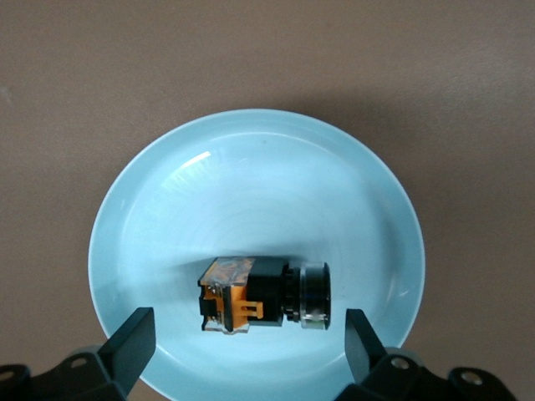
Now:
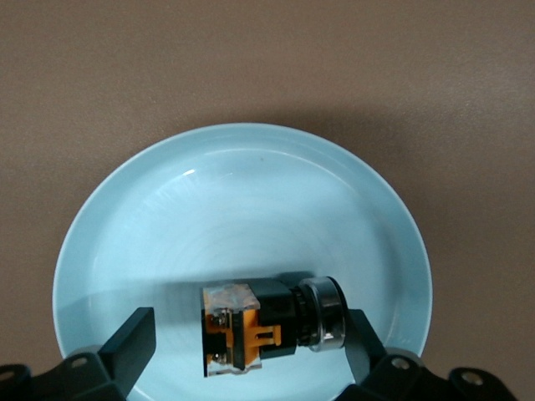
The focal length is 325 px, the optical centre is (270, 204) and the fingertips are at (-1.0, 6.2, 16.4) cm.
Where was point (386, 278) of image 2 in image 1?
[383, 252]
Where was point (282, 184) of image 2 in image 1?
[284, 164]
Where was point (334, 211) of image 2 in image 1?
[334, 188]
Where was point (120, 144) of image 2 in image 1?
[138, 135]
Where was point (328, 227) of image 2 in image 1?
[329, 203]
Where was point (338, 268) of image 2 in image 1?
[340, 242]
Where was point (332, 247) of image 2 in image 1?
[333, 222]
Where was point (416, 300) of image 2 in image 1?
[410, 275]
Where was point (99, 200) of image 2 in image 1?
[122, 185]
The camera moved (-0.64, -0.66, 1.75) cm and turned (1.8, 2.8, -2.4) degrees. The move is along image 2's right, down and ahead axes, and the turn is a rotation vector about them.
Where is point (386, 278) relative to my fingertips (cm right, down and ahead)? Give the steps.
In image 1: (383, 252)
Lens distortion: small
Corrected for the turn = (383, 252) rotated by (-1.8, -2.8, 2.4) degrees = (364, 266)
Disparity in x = 364 − 386 = -22 px
Pixels from centre = 364 − 270 = 94 px
Depth = (focal length × move right − pixels from centre × move ahead) ÷ disparity = (325 × (-0.64) − 94 × 1.75) ÷ (-22) = (-208 − 164.5) ÷ (-22) = -372.5 ÷ (-22) = 16.9 cm
Right of the camera = (x − centre x) × depth ÷ focal length = (386 − 270) × 16.9 ÷ 325 = 6.0 cm
Down from the camera = (y − centre y) × depth ÷ focal length = (278 − 204) × 16.9 ÷ 325 = 3.8 cm
From the fingertips = (right, down, depth) − fingertips = (6.0, 3.8, 16.9) − (-1.0, 6.2, 16.4) = (7.0, -2.4, 0.5) cm
Between the fingers? no
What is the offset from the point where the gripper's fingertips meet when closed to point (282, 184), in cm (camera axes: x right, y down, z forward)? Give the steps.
In image 1: (284, 164)
Lens distortion: small, but there's too little parallax to triangulate reliably
Depth by eye ≈ 16.0 cm
Right of the camera = (x − centre x) × depth ÷ focal length = (282 − 270) × 16.0 ÷ 325 = 0.6 cm
Down from the camera = (y − centre y) × depth ÷ focal length = (184 − 204) × 16.0 ÷ 325 = -1.0 cm
From the fingertips = (right, down, depth) − fingertips = (0.6, -1.0, 16.0) − (-1.0, 6.2, 16.4) = (1.6, -7.2, -0.4) cm
Between the fingers? no
